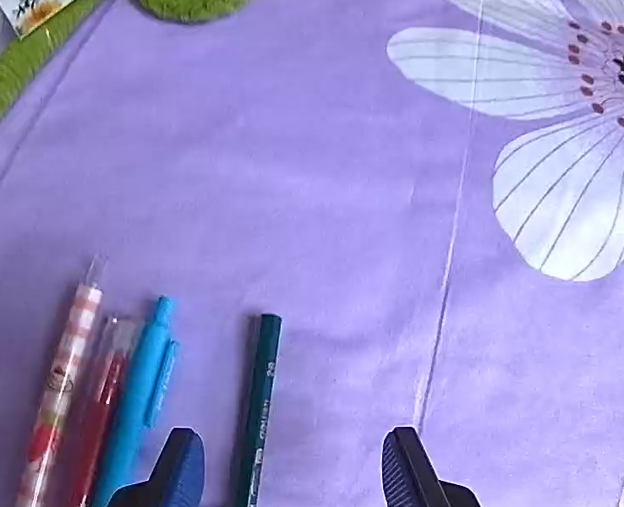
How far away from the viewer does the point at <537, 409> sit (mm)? 151
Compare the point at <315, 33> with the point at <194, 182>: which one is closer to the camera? point at <194, 182>
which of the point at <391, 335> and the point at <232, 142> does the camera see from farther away point at <232, 142>
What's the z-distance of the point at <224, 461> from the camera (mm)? 151
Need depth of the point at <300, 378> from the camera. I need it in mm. 161
